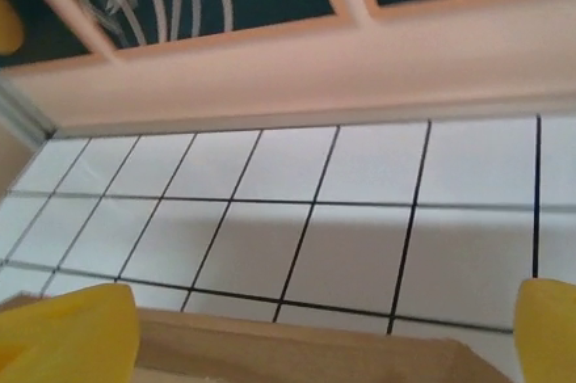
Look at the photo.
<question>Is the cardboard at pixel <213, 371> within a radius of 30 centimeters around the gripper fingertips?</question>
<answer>yes</answer>
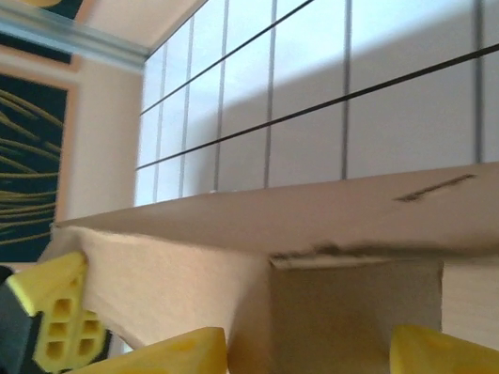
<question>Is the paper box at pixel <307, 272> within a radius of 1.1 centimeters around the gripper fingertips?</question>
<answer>no</answer>
